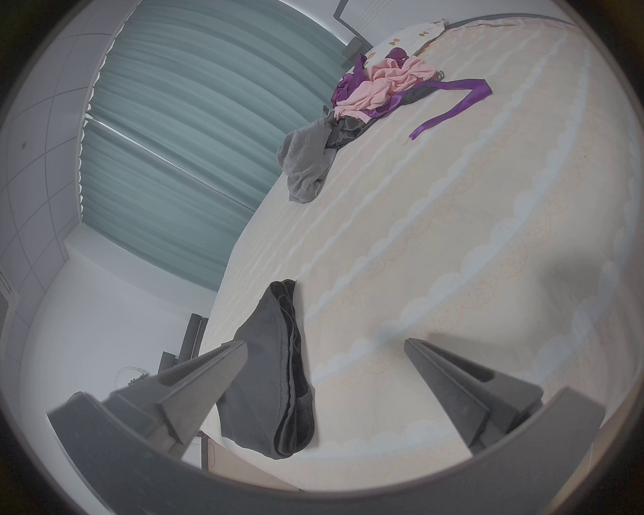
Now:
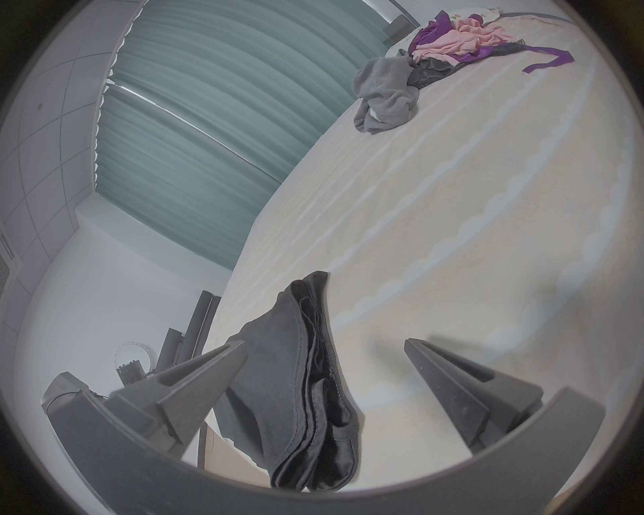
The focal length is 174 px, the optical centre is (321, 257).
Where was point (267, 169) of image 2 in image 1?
[240, 199]
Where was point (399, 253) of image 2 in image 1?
hidden
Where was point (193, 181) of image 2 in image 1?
[173, 212]
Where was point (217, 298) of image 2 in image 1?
[205, 319]
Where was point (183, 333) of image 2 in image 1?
[177, 355]
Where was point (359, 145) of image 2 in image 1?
[289, 209]
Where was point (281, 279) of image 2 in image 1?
[237, 322]
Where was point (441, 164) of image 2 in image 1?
[305, 265]
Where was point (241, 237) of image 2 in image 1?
[223, 261]
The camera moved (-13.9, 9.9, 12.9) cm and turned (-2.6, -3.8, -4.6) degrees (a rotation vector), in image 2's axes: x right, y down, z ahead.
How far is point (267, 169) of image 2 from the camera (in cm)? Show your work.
Match in image 1: (240, 199)
Lens distortion: too large to triangulate
Depth by eye ≈ 149.2 cm
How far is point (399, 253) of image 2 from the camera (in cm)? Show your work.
Match in image 1: hidden, so can't triangulate
Depth by eye ≈ 15.2 cm
